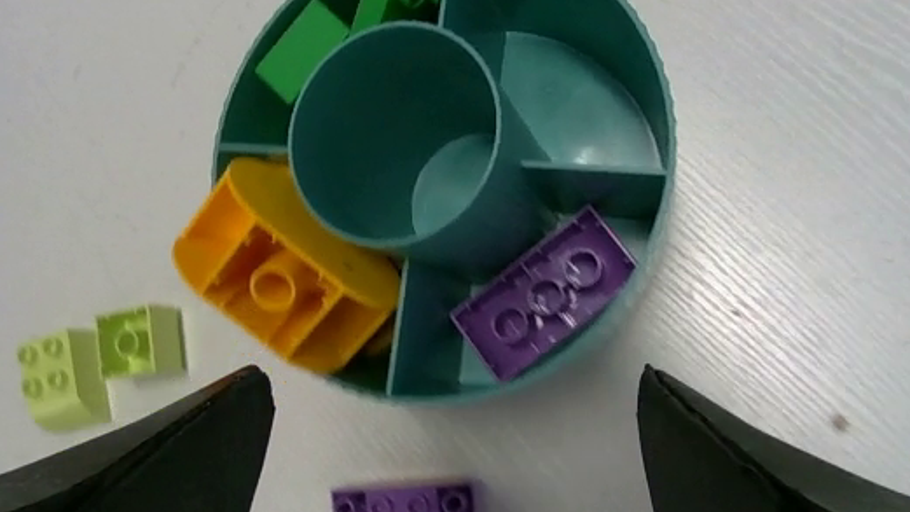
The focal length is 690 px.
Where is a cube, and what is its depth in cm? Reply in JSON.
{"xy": [60, 376], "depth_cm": 32.9}
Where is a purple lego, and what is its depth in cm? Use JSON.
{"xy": [565, 280], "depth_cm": 23.4}
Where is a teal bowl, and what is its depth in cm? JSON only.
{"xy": [558, 123], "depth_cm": 27.0}
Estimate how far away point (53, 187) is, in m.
0.365
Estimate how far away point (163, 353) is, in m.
0.321
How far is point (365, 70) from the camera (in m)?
0.201
